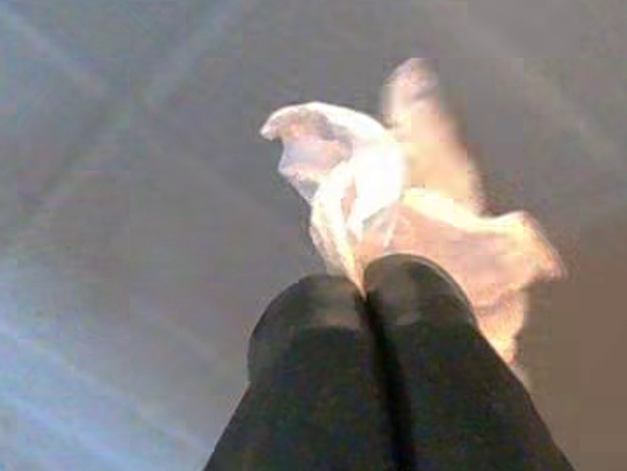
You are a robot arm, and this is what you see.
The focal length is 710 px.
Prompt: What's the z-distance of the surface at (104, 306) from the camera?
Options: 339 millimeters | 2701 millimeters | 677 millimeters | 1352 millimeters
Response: 339 millimeters

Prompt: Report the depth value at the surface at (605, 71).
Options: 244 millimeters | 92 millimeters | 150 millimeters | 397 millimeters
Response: 150 millimeters

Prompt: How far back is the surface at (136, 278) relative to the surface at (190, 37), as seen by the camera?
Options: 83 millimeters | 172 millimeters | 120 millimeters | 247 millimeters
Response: 120 millimeters

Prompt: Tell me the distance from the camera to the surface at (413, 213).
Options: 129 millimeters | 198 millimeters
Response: 129 millimeters

